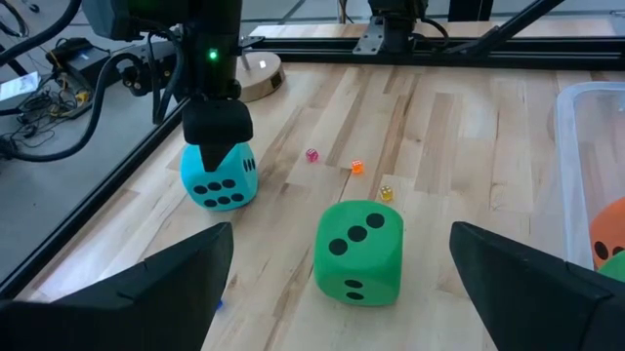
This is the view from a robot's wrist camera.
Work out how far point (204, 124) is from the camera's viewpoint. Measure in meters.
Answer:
Its depth is about 0.29 meters.
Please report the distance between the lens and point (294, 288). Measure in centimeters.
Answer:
Depth: 35 centimeters.
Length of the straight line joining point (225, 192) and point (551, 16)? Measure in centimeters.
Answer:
About 70 centimeters apart.
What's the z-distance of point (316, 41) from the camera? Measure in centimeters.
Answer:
I'd say 70 centimeters.
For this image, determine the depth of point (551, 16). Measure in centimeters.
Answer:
It's roughly 61 centimeters from the lens.
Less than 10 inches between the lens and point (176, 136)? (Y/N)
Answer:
N.
